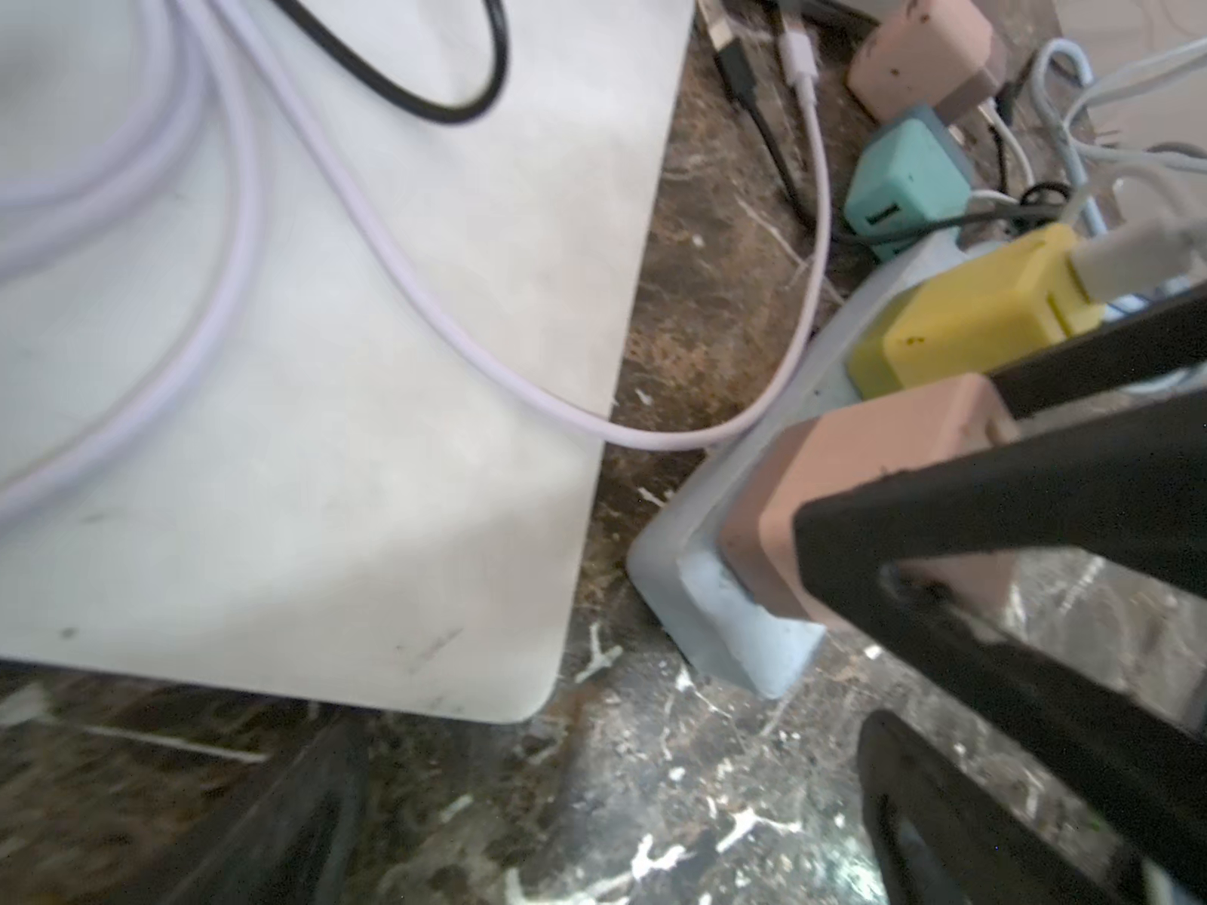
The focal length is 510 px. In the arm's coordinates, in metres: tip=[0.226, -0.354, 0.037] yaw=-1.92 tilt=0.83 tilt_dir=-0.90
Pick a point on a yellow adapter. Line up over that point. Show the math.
Yellow adapter: pixel (1010, 303)
Going straight down, the gripper lands at: (546, 705)
Offset right in the image: about 0.079 m
Offset up in the image: about 0.082 m
Image right, in the arm's axes = (cos(yaw), sin(yaw)) = (cos(-1.92), sin(-1.92)) = (-0.342, -0.940)
Image up, in the arm's axes = (-sin(yaw), cos(yaw)) = (0.940, -0.342)
Move = offset right * image right + offset up * image up = 0.079 * (-0.342, -0.940) + 0.082 * (0.940, -0.342) = (0.050, -0.102) m
Target = tip + move = (0.226, -0.354) + (0.050, -0.102) = (0.276, -0.456) m
Distance to move = sqrt(0.050^2 + (-0.102)^2) = 0.114 m
Lined up to begin with (within 0.02 m)? 0.114 >= 0.02, so no
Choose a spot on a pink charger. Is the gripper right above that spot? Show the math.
Pink charger: pixel (935, 54)
Going straight down, the gripper lands at: (546, 705)
Offset right in the image: about 0.144 m
Offset up in the image: about 0.212 m
Image right, in the arm's axes = (cos(yaw), sin(yaw)) = (cos(-1.92), sin(-1.92)) = (-0.342, -0.940)
Image up, in the arm's axes = (-sin(yaw), cos(yaw)) = (0.940, -0.342)
Move = offset right * image right + offset up * image up = 0.144 * (-0.342, -0.940) + 0.212 * (0.940, -0.342) = (0.150, -0.208) m
Target = tip + move = (0.226, -0.354) + (0.150, -0.208) = (0.376, -0.562) m
Distance to move = sqrt(0.150^2 + (-0.208)^2) = 0.256 m
Lined up (within 0.02 m)? 0.256 >= 0.02, so no
